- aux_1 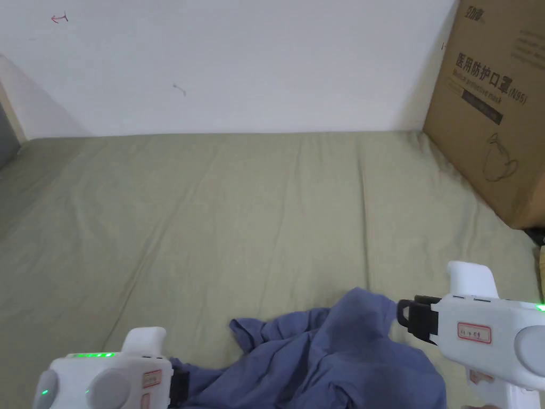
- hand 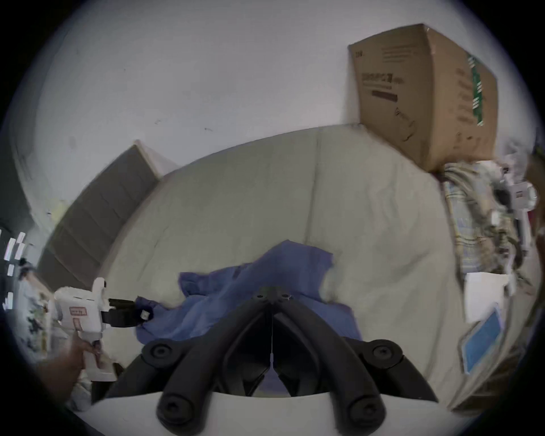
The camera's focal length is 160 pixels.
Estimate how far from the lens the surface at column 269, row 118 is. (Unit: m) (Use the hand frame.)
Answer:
Somewhere near 0.814 m.
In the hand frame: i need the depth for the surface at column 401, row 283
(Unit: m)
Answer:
It's roughly 0.197 m from the lens.
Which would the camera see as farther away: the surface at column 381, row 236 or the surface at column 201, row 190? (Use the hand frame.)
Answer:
It's the surface at column 201, row 190.
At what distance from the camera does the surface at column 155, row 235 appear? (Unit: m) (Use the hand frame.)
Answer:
Maybe 0.495 m.
